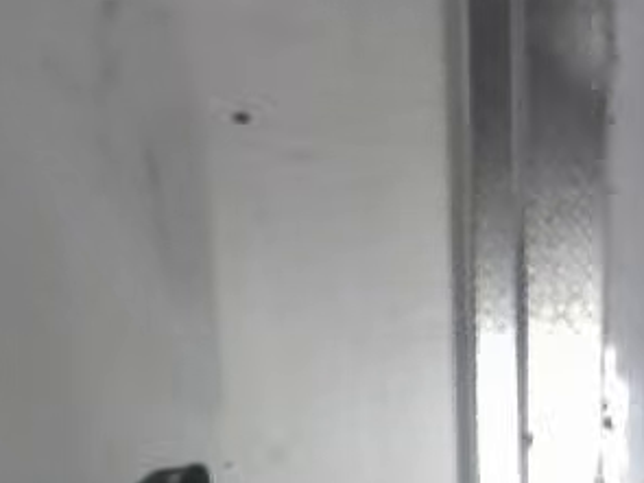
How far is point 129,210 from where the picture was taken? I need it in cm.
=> 13.6 cm
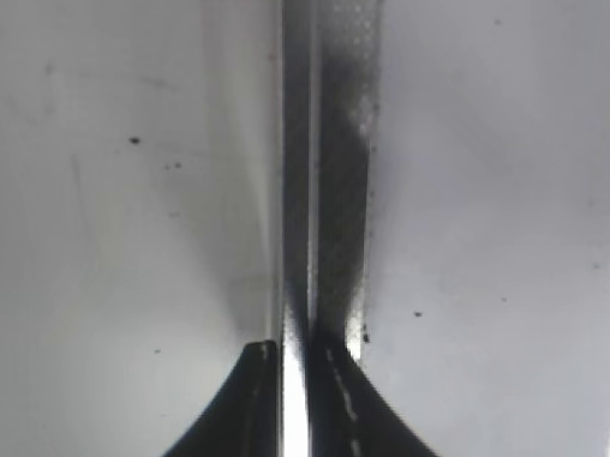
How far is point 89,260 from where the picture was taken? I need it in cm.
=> 11.2 cm
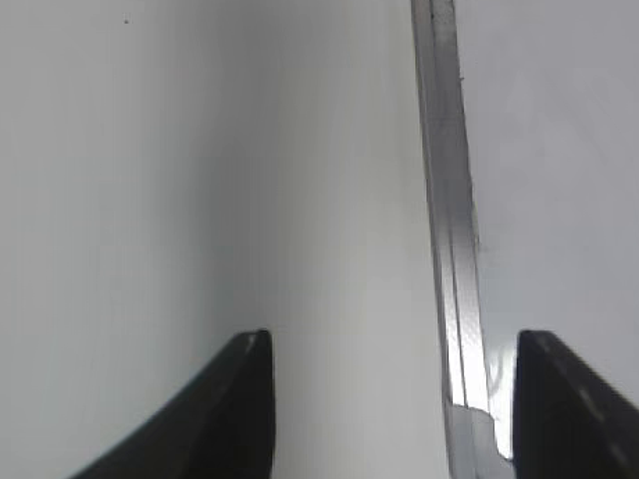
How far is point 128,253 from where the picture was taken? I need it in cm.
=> 32.9 cm
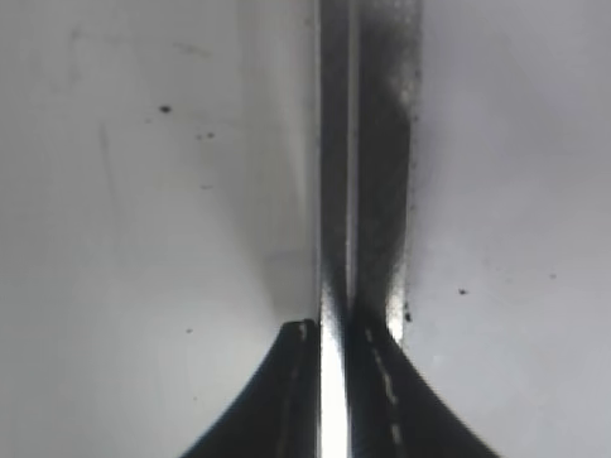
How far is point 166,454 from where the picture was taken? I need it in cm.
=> 14.0 cm
